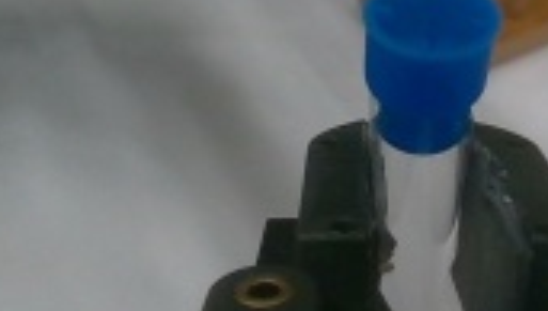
Input: Distance of the spot at x=418, y=258 from the lens? I need it in m.
Output: 0.094
Input: is there a blue cap here
Write 1 for yes and 0 for no.
Output: 1
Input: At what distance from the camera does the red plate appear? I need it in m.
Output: not in this picture
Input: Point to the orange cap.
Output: no orange cap visible
